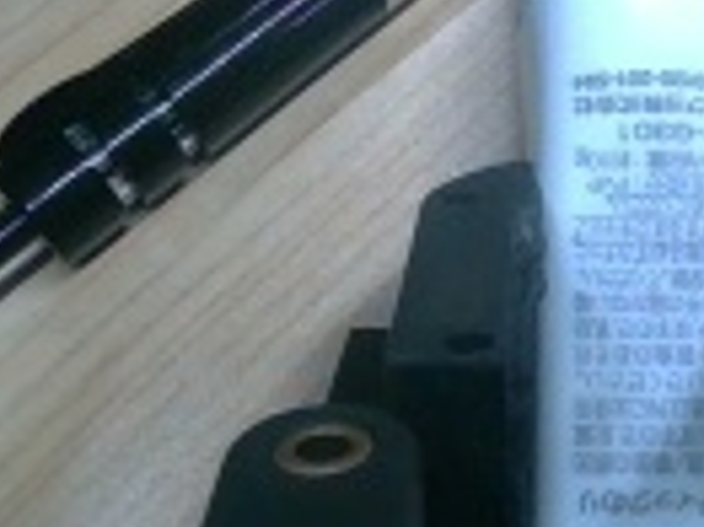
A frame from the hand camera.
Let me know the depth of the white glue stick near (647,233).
8.8 centimeters
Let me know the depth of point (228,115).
12.2 centimeters
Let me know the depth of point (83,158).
11.7 centimeters
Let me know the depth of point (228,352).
11.6 centimeters
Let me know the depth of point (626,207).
8.9 centimeters
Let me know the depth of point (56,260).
12.3 centimeters
